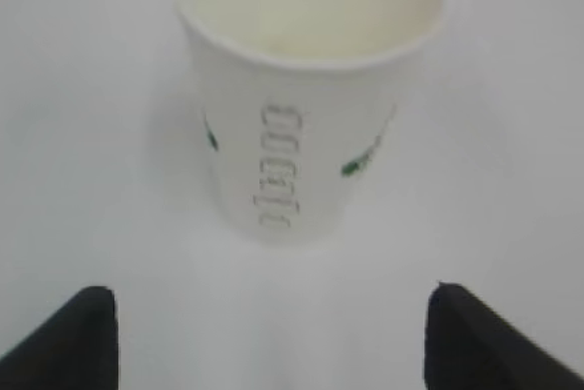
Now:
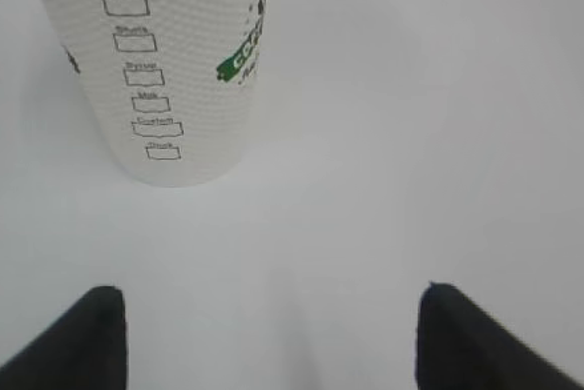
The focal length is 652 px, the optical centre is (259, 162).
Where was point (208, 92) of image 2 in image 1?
[329, 183]
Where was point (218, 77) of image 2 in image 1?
[341, 172]
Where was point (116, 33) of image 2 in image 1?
[265, 136]
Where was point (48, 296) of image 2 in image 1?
[160, 337]
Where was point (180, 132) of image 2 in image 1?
[295, 211]
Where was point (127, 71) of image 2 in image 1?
[264, 162]
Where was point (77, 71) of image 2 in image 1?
[215, 148]
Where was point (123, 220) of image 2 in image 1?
[228, 273]
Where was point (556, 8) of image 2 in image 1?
out of view
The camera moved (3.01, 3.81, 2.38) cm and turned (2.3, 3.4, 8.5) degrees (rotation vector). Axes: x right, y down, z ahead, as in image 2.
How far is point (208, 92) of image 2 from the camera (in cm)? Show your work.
In image 1: (329, 183)
Lens distortion: small
Corrected for the turn = (329, 183) rotated by (-2.3, -3.4, -8.5) degrees = (295, 201)
Parallax in y = 201 − 92 = 109 px
Pixels from centre = 201 − 162 = 39 px
Depth = (focal length × move down − pixels from centre × move ahead) ÷ parallax = (652 × 3.81 − 39 × 2.38) ÷ 109 = (2484.12 − 92.82) ÷ 109 = 2391.3 ÷ 109 = 21.9 cm
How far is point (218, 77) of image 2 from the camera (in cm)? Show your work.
In image 1: (341, 172)
Lens distortion: small
Corrected for the turn = (341, 172) rotated by (-2.3, -3.4, -8.5) degrees = (305, 189)
Parallax in y = 189 − 77 = 112 px
Pixels from centre = 189 − 162 = 27 px
Depth = (focal length × move down − pixels from centre × move ahead) ÷ parallax = (652 × 3.81 − 27 × 2.38) ÷ 112 = (2484.12 − 64.26) ÷ 112 = 2419.86 ÷ 112 = 21.6 cm
